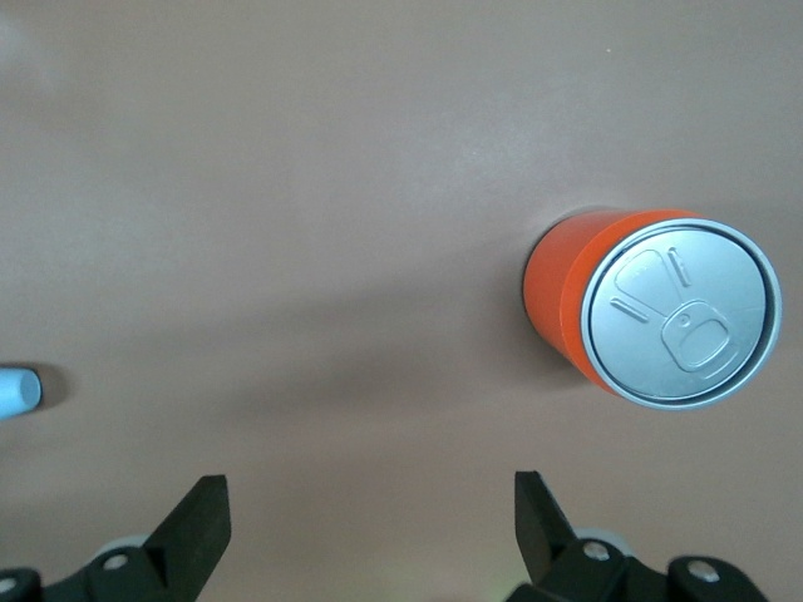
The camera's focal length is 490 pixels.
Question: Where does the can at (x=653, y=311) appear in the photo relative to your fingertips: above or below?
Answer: The can at (x=653, y=311) appears above the fingertips in the photo.

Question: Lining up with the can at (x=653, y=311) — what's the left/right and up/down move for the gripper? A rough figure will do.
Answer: Just 9 inches to the right and 1 inch up.

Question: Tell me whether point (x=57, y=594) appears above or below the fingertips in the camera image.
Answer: Point (x=57, y=594) appears below the fingertips in the camera image.

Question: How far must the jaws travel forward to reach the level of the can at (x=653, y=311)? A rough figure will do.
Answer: 10 inches in the pointing direction.

